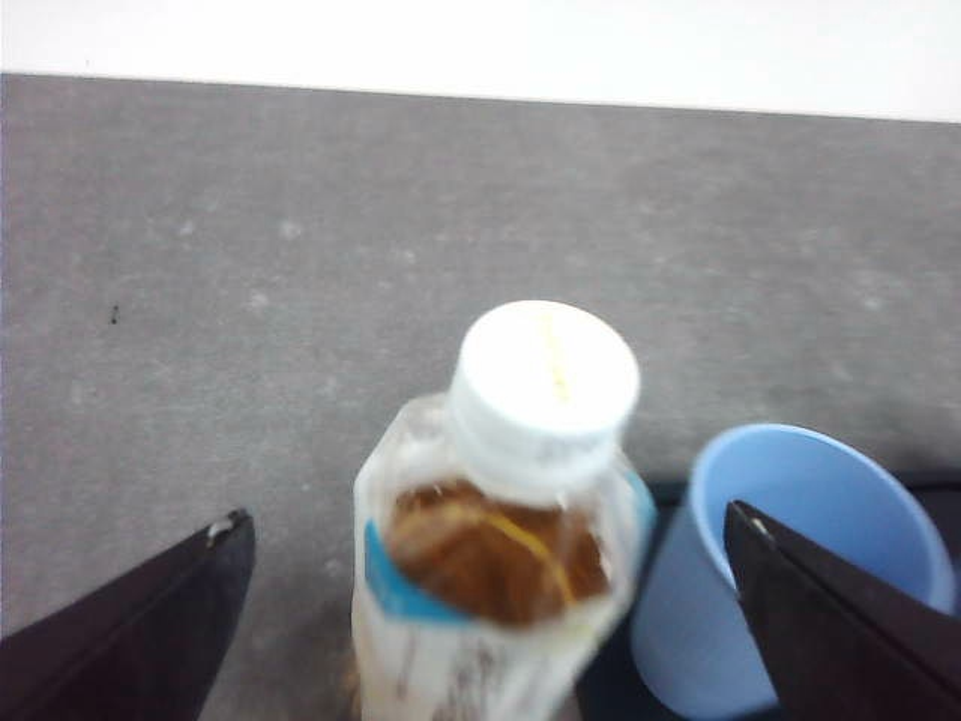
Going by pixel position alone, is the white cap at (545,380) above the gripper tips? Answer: yes
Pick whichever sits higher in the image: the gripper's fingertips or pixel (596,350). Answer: pixel (596,350)
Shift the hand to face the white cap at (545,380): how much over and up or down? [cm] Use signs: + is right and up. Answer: (0.8, 2.8)
